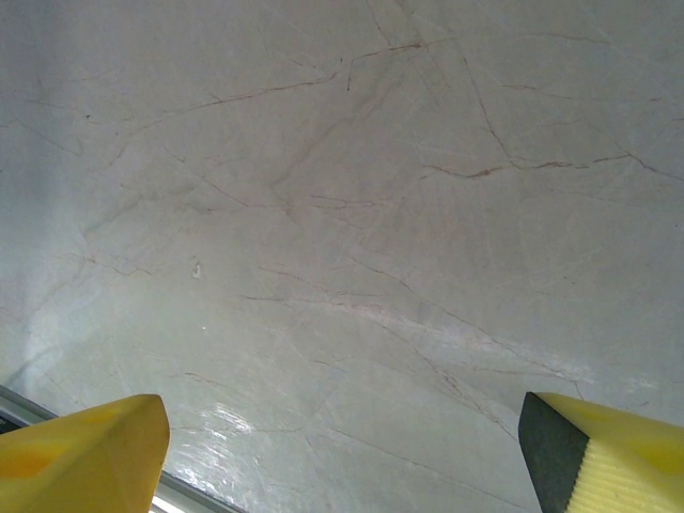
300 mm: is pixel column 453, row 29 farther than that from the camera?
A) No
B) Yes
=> A)
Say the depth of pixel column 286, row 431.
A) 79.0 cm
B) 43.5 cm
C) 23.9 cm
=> C)
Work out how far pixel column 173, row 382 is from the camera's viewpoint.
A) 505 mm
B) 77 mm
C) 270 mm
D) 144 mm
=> C)
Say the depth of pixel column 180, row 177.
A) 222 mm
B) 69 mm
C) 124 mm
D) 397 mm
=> A)
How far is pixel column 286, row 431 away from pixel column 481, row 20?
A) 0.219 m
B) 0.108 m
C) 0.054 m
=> A)
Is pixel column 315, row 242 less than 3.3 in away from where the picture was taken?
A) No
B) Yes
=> A)
